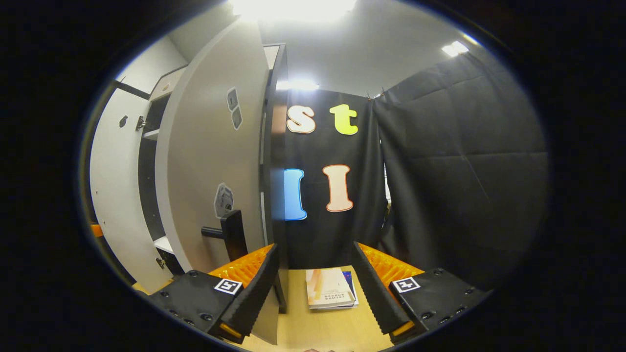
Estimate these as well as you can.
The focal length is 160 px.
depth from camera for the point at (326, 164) 89.6cm
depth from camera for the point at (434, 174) 55.9cm
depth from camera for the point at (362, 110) 102.6cm
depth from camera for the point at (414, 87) 58.9cm
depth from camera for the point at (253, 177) 26.8cm
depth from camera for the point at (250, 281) 7.3cm
